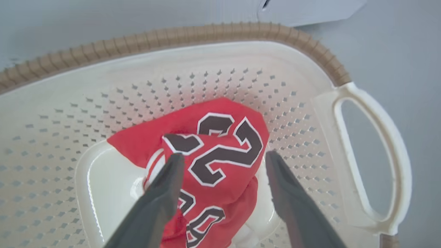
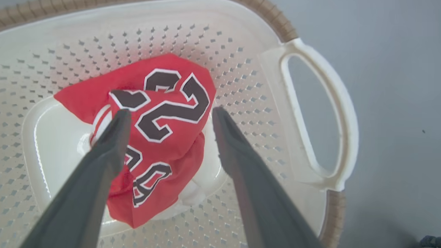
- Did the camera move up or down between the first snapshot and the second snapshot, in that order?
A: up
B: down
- B
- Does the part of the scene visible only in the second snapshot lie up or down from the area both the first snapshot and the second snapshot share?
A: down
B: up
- A
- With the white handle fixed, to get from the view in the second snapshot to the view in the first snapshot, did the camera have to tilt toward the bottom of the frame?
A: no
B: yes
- A
